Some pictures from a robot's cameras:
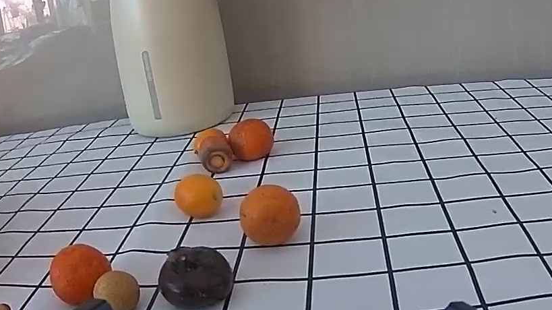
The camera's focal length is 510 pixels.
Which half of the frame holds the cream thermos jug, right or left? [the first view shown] left
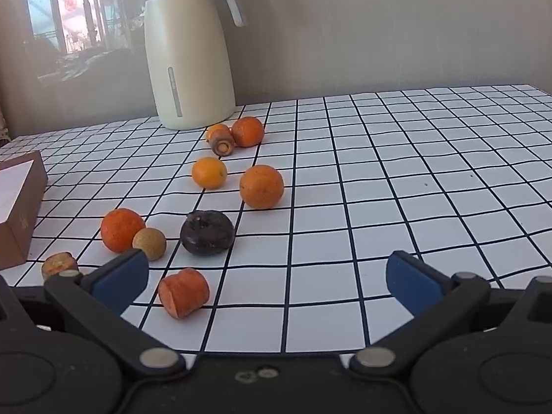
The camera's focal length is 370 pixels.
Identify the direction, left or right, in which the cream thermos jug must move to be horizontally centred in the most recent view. right
